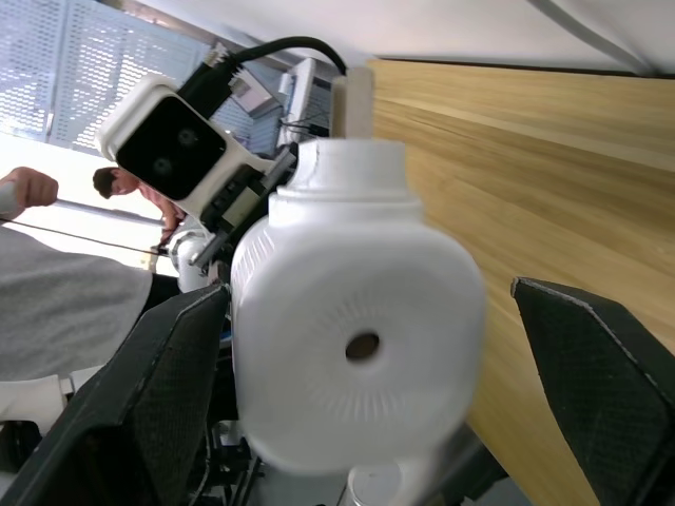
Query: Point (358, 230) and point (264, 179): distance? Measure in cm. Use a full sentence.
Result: Between point (358, 230) and point (264, 179), the distance is 12.5 centimetres.
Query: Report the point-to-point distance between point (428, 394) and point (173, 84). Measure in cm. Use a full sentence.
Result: The Euclidean distance from point (428, 394) to point (173, 84) measures 17.8 centimetres.
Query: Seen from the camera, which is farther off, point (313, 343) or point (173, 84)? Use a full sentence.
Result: Between point (313, 343) and point (173, 84), the greater distance from the camera belongs to point (173, 84).
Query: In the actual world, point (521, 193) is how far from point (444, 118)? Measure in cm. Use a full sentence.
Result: The actual distance between point (521, 193) and point (444, 118) is close to 13.9 centimetres.
